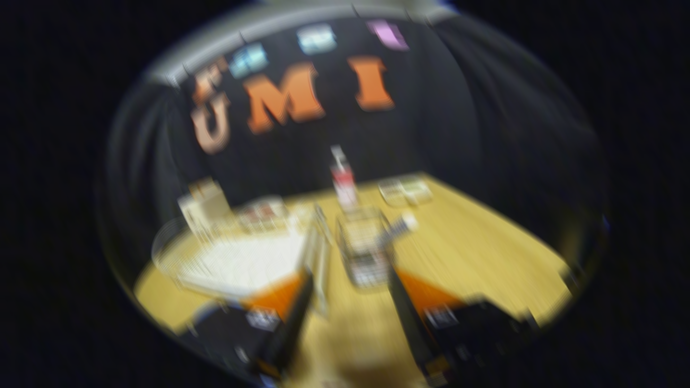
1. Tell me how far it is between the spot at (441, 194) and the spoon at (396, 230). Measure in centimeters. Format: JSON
{"estimate_cm": 42.9}
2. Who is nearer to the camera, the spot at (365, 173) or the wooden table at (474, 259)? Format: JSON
{"estimate": "wooden table at (474, 259)"}
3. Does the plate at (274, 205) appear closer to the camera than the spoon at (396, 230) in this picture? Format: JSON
{"estimate": false}
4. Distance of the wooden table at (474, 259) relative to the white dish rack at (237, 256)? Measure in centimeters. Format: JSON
{"estimate_cm": 48.7}
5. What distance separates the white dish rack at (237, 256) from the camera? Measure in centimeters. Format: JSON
{"estimate_cm": 33.7}
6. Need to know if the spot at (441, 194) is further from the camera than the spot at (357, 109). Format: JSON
{"estimate": false}
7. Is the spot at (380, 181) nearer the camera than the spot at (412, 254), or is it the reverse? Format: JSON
{"estimate": "spot at (412, 254)"}
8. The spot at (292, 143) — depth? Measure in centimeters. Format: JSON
{"estimate_cm": 69.9}
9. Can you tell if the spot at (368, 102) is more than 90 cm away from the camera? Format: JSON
{"estimate": false}
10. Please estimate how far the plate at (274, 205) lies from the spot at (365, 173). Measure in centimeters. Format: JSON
{"estimate_cm": 42.0}
